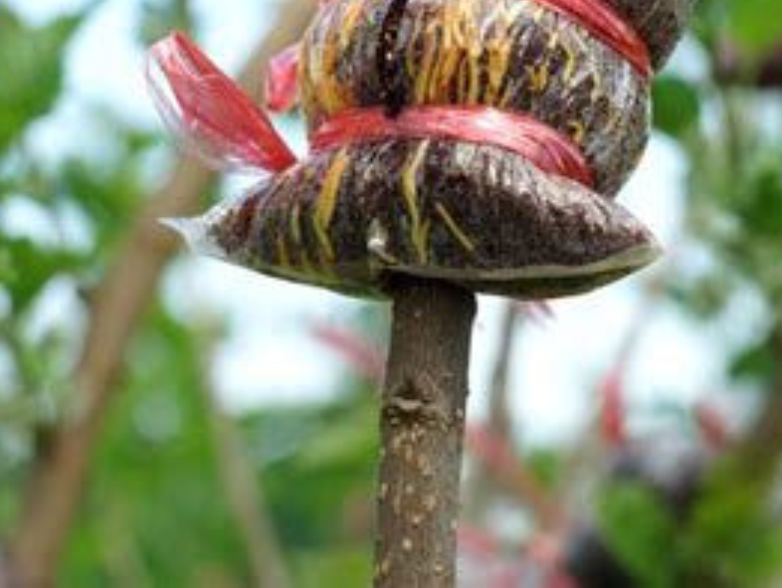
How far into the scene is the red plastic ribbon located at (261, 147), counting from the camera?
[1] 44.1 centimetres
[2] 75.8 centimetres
2
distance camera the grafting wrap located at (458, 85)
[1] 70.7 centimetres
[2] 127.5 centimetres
1
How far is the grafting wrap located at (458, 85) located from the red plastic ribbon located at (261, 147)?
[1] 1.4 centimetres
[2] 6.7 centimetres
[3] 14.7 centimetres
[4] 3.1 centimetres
2
